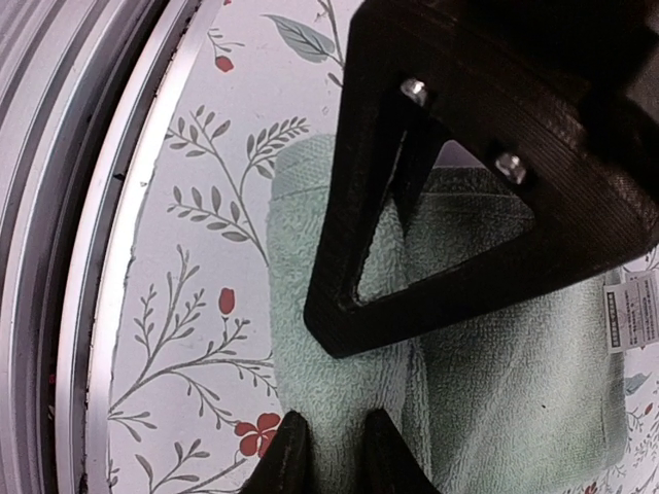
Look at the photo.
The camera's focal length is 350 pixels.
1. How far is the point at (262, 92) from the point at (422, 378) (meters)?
Best guess: 0.111 meters.
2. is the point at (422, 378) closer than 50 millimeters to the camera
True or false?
false
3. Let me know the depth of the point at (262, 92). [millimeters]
Close to 118 millimeters.
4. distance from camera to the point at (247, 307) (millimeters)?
Estimated at 111 millimeters.
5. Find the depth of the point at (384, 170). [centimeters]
Estimated at 7.2 centimeters.
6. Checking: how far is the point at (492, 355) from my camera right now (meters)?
Estimated at 0.104 meters.
